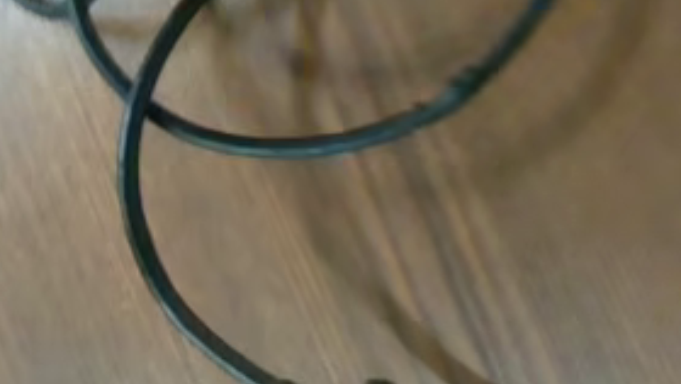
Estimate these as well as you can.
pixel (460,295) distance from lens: 8.5 in.
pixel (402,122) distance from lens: 8.4 in.
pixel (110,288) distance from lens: 10.1 in.
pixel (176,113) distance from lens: 9.6 in.
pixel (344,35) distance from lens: 8.7 in.
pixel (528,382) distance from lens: 8.4 in.
